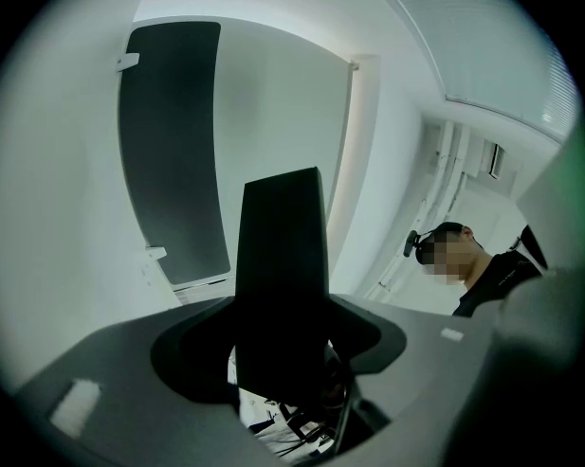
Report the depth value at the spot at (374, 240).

1317 mm

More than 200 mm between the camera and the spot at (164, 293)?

yes

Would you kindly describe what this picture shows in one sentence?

A wide-angle view shows a tall black panel-like object in the foreground, a dark panel on a pale wall behind it, and a person in a black top with something strapped to their head on the right.

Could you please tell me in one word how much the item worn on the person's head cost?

Unknown

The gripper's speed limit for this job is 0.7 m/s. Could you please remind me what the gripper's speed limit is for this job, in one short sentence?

The gripper's speed limit is 0.7 m/s.

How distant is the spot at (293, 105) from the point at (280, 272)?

637 mm

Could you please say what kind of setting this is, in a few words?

An indoor room with pale walls

